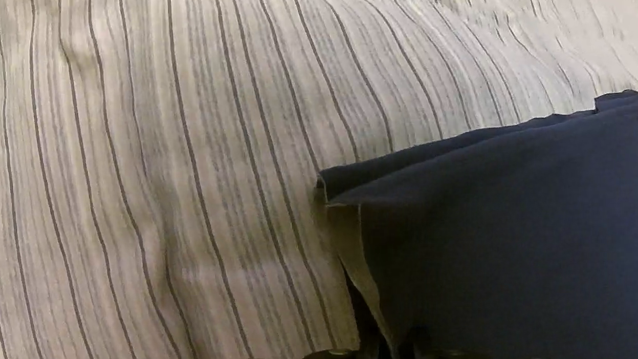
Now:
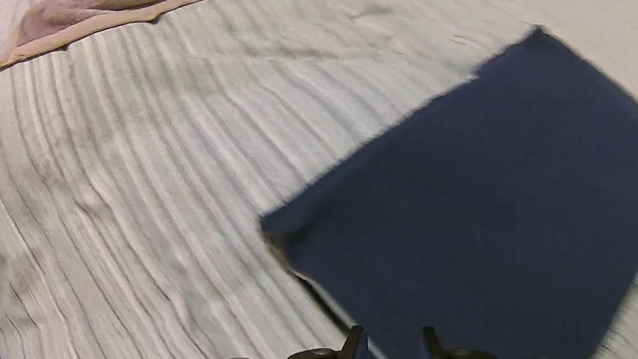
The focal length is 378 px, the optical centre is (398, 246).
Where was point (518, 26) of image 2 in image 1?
[623, 73]
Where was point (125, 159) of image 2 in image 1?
[152, 7]
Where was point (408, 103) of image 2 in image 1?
[525, 99]
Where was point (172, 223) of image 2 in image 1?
[182, 121]
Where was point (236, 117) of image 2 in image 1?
[322, 18]
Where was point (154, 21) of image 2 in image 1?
out of view
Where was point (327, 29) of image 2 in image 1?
out of view
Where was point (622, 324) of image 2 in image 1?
out of view
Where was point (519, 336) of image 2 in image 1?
out of view
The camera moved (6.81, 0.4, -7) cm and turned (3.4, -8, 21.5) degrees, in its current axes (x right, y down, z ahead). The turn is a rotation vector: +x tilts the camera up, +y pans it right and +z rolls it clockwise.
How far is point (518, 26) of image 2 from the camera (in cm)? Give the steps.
Match in image 1: (623, 73)
Lens distortion: too large to triangulate
Depth ≈ 37.8 cm
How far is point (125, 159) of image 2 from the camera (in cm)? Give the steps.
Match in image 1: (152, 7)
Lens distortion: too large to triangulate
Depth ≈ 22.1 cm
